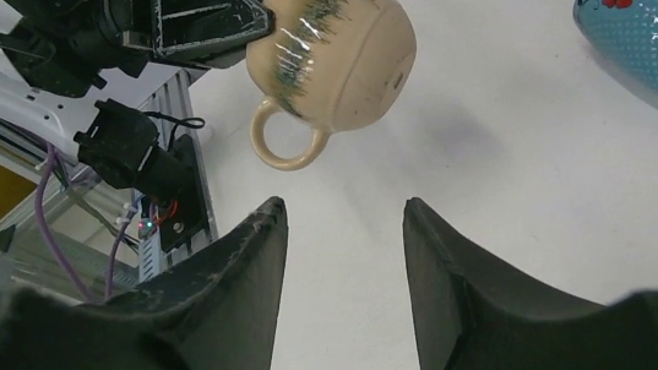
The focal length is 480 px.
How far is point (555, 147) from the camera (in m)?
0.39
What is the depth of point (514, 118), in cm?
42.8
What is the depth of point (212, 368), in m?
0.07
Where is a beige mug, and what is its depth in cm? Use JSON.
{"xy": [332, 66], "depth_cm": 26.6}
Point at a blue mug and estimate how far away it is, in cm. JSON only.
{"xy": [646, 11], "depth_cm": 33.0}
